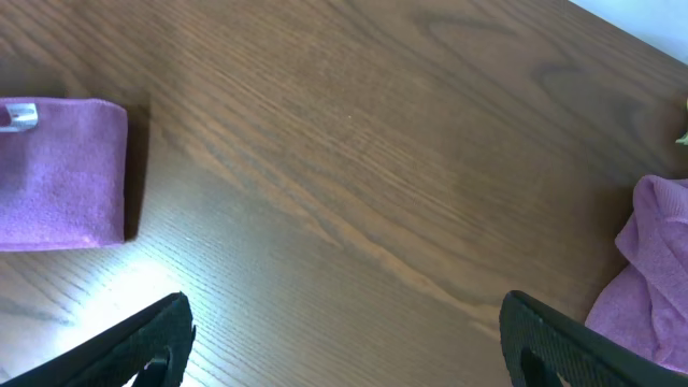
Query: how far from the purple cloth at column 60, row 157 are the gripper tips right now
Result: 12.3 in
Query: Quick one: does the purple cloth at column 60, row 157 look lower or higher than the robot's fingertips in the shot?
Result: higher
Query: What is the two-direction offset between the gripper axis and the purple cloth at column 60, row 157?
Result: 9.3 in left / 0.9 in down
